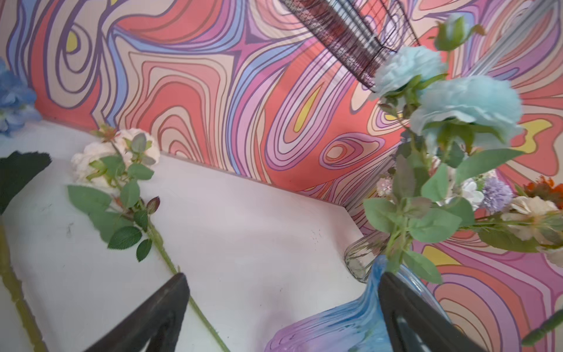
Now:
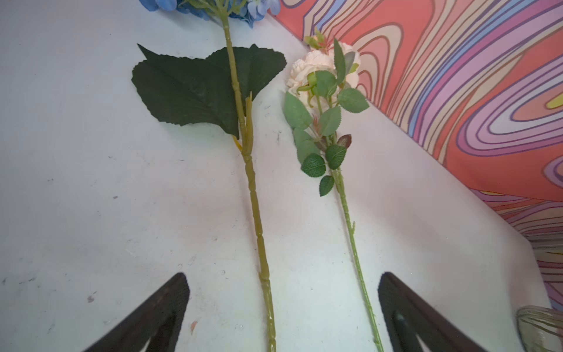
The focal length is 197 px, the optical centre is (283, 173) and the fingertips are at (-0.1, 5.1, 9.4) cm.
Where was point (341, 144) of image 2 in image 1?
[150, 207]
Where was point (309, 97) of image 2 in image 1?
[108, 179]
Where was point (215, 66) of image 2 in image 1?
out of view
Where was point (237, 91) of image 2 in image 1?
out of view
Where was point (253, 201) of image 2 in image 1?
[22, 310]
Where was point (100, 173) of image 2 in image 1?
out of view
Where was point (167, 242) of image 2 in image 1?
out of view
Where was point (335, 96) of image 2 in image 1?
[126, 172]
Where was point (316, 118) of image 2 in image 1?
[116, 196]
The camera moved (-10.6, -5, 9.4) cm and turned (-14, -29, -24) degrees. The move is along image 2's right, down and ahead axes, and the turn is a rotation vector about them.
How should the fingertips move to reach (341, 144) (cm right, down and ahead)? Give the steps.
Same point in image 1: (150, 207)
Lens distortion: small
Without the rotation = (150, 207) rotated by (14, 29, 24) degrees = (270, 128)
Shift in x = 270 - 341 = -71 px
Pixels from centre = 270 - 283 = -13 px
Depth = (focal length * move right - pixels from centre * move ahead) / shift = (197 * (-10.6) - (-13) * 9.4) / (-71) = (-2088.2 - (-122.2)) / (-71) = -1966 / (-71) = 27.7 cm
Right of the camera ≈ 8.1 cm
Down from the camera ≈ -3.8 cm
From the fingertips = (right, down, depth) - fingertips = (8.1, -3.8, 27.7) - (-0.1, 5.1, 9.4) = (8.2, -8.9, 18.3) cm
Between the fingers? no
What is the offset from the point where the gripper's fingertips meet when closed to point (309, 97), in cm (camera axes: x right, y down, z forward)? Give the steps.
Same point in image 1: (108, 179)
Lens distortion: small
Without the rotation = (108, 179) rotated by (14, 29, 24) degrees = (251, 94)
Shift in x = 251 - 309 = -58 px
Pixels from centre = 251 - 283 = -32 px
Depth = (focal length * move right - pixels from centre * move ahead) / shift = (197 * (-10.6) - (-32) * 9.4) / (-58) = (-2088.2 - (-300.8)) / (-58) = -1787.4 / (-58) = 30.8 cm
Right of the camera ≈ 4.1 cm
Down from the camera ≈ -11.2 cm
From the fingertips = (right, down, depth) - fingertips = (4.1, -11.2, 30.8) - (-0.1, 5.1, 9.4) = (4.2, -16.3, 21.4) cm
Between the fingers? no
